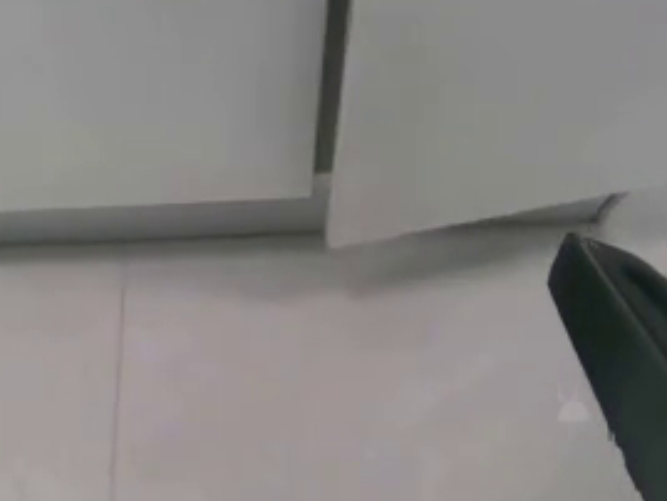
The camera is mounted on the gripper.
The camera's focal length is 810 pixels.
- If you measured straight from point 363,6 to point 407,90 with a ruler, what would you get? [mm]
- About 109 mm apart.
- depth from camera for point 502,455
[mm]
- 855 mm, roughly.
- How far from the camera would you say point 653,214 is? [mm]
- Roughly 1146 mm from the viewpoint.
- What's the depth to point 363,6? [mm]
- Estimated at 753 mm.
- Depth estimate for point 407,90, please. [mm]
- I'd estimate 830 mm.
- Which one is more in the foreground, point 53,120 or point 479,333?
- I'd say point 53,120.
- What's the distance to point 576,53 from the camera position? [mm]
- The depth is 829 mm.
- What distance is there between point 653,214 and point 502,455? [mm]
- Looks like 457 mm.
